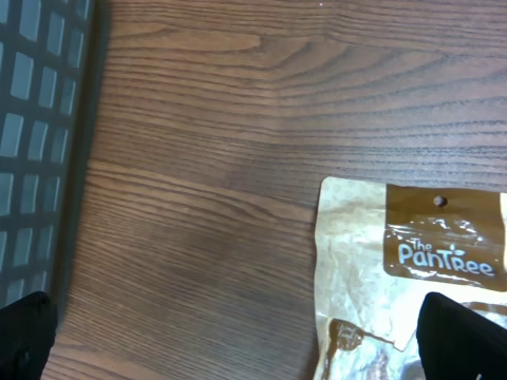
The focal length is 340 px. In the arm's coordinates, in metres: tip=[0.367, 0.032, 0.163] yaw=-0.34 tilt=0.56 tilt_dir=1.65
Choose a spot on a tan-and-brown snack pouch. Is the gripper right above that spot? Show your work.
Tan-and-brown snack pouch: pixel (470, 244)
Spot straight below the gripper: (286, 248)
Error right in the picture ≈ 0.116 m
Error up in the picture ≈ 0.008 m
Picture right, in the arm's axes = (cos(yaw), sin(yaw)) = (cos(-0.34), sin(-0.34)) = (0.943, -0.333)
Picture up, in the arm's axes = (-sin(yaw), cos(yaw)) = (0.333, 0.943)
Move = error right × picture right + error up × picture up = 0.116 × (0.943, -0.333) + 0.008 × (0.333, 0.943) = (0.112, -0.031) m
Goal = tip + move = (0.367, 0.032) + (0.112, -0.031) = (0.479, 0.001) m
Length of the move = √(0.112² + (-0.031)²) = 0.116 m
Lined up (within 0.02 m)? 0.116 ≥ 0.02, so no
